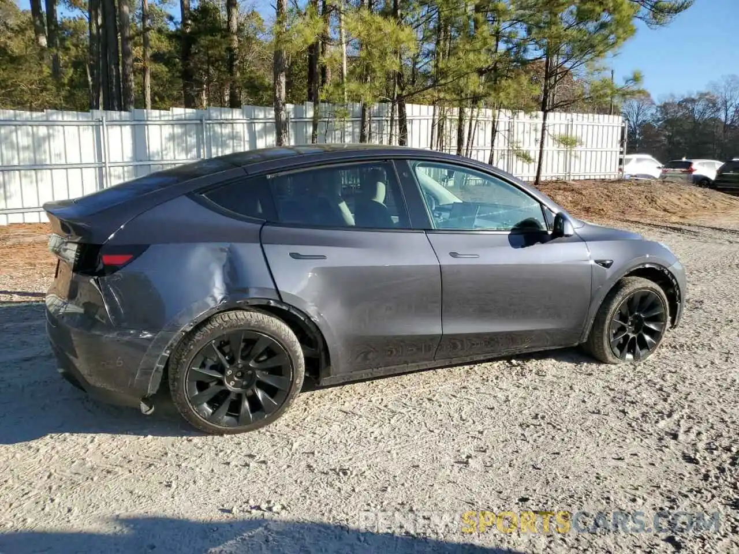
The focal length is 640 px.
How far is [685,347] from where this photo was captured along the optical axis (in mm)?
5332

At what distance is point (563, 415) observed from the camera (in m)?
4.02

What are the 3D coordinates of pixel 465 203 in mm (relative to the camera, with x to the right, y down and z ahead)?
(657, -503, 4422)

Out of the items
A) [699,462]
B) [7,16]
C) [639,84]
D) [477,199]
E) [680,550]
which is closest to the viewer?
[680,550]

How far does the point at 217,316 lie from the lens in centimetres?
359

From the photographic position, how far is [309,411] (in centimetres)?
411

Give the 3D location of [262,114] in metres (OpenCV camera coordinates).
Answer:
(-2.51, -3.84, 15.16)

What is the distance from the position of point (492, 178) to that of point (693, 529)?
253 cm

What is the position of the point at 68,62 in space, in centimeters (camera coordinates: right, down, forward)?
(-1580, -1125, 3372)

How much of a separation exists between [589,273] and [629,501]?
75.6 inches

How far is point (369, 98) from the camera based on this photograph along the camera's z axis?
12.4 meters

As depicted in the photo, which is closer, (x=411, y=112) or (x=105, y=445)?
(x=105, y=445)

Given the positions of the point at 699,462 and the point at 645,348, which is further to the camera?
the point at 645,348

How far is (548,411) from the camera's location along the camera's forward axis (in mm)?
4094

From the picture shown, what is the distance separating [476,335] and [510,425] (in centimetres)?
68

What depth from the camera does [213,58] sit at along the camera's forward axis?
888 inches

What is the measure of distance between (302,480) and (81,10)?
36.6 m

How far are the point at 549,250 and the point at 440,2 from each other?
9970 millimetres

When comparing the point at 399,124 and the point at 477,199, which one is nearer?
the point at 477,199

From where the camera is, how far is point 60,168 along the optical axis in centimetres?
1335

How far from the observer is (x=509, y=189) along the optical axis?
4.55 meters

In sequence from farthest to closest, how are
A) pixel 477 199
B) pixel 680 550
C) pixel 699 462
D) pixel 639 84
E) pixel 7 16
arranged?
1. pixel 7 16
2. pixel 639 84
3. pixel 477 199
4. pixel 699 462
5. pixel 680 550

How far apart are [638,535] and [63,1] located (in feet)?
122
